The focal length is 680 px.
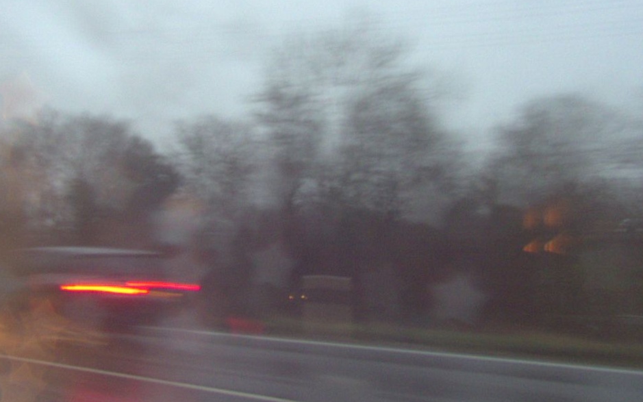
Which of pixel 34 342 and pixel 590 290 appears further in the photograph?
pixel 590 290

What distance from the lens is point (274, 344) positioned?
9.77 m

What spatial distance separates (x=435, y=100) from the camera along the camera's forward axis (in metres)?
22.6

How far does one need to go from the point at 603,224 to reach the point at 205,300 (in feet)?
43.5

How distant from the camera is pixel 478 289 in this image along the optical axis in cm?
1704

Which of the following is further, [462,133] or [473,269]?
[462,133]

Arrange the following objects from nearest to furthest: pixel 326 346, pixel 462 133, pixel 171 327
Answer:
1. pixel 171 327
2. pixel 326 346
3. pixel 462 133

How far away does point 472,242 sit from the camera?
58.0 feet

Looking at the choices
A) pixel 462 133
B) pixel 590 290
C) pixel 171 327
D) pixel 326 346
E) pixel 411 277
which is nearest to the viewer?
pixel 171 327

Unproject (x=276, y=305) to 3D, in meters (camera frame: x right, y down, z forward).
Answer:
(-0.96, 2.12, 14.20)

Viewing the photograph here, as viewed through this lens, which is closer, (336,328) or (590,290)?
(336,328)

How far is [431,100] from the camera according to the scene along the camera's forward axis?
22.5m

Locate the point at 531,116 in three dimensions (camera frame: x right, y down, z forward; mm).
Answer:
(9563, -3726, 33760)

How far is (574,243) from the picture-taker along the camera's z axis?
59.6ft

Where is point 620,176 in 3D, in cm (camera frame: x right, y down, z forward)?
(662, -50, 1653)

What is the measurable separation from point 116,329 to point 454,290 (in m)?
9.68

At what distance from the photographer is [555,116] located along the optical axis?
29.7m

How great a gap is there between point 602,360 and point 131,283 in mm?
6172

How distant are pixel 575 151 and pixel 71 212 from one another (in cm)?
2168

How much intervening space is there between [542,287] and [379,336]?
25.1 feet

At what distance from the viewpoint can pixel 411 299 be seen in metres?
19.2

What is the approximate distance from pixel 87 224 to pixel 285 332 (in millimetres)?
21564

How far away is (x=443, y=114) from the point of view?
22.1m
